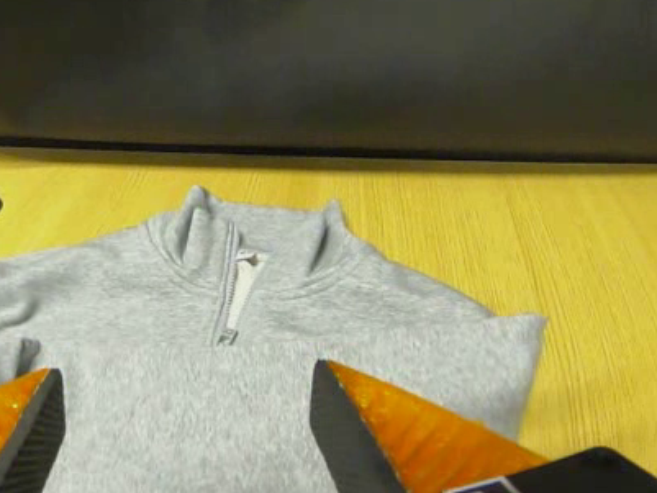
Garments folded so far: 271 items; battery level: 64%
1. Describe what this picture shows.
A grey zip-neck garment lies on a light wooden surface, with a gripper's black and orange fingers in the foreground and a dark panel behind.
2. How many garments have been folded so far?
271 items
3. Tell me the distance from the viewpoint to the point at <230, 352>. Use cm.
approx. 34.5 cm
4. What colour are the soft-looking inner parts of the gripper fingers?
The inner parts of the gripper fingers are orange.
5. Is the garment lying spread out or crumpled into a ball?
Spread out
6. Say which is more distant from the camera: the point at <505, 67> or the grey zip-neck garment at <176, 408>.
the point at <505, 67>
